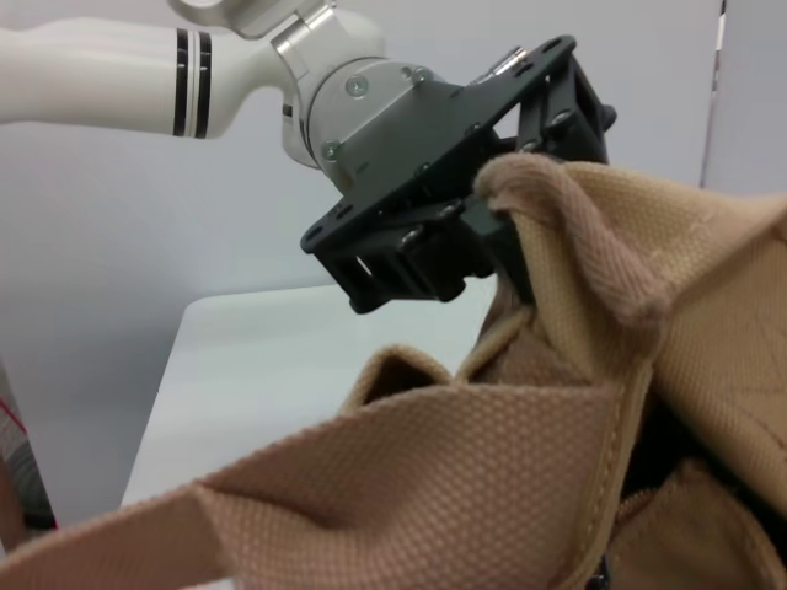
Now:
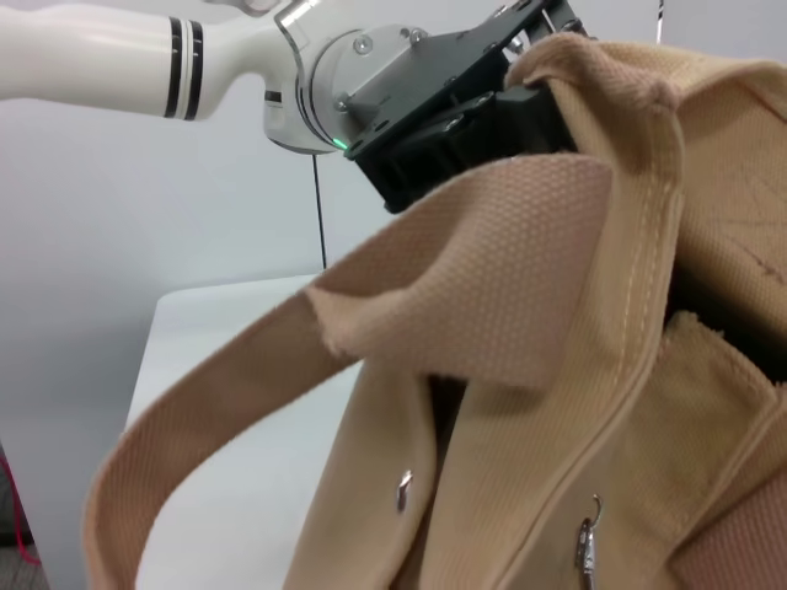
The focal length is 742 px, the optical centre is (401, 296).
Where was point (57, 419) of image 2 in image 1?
[84, 424]
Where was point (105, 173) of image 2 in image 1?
[132, 179]
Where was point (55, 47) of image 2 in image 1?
[50, 64]
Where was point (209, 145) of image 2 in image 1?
[238, 150]
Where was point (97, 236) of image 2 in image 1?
[124, 242]
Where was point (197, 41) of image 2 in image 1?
[205, 53]
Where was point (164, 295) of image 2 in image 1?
[192, 302]
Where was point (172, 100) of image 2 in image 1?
[180, 117]
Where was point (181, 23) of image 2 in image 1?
[188, 35]
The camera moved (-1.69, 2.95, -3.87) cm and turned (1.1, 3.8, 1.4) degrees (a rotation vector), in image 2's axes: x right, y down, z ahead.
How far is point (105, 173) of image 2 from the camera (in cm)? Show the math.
In image 1: (132, 179)
Lens distortion: small
With the camera's turn undone = (132, 179) rotated by (-1.1, -3.8, -1.4) degrees = (73, 198)
Shift in x = 73 - 105 = -32 px
Pixels from centre = 73 - 401 = -328 px
Depth = (focal length · move right - pixels from centre · move ahead) / shift = (742 · (-1.69) - (-328) · (-3.87)) / (-32) = (-1253.98 - 1269.36) / (-32) = -2523.34 / (-32) = 78.9 cm
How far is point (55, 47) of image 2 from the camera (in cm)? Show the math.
In image 1: (50, 64)
Lens distortion: small
With the camera's turn undone = (50, 64) rotated by (-1.1, -3.8, -1.4) degrees = (-16, 81)
Shift in x = -16 - 55 = -71 px
Pixels from centre = -16 - 401 = -417 px
Depth = (focal length · move right - pixels from centre · move ahead) / shift = (742 · (-1.69) - (-417) · (-3.87)) / (-71) = (-1253.98 - 1613.79) / (-71) = -2867.77 / (-71) = 40.4 cm
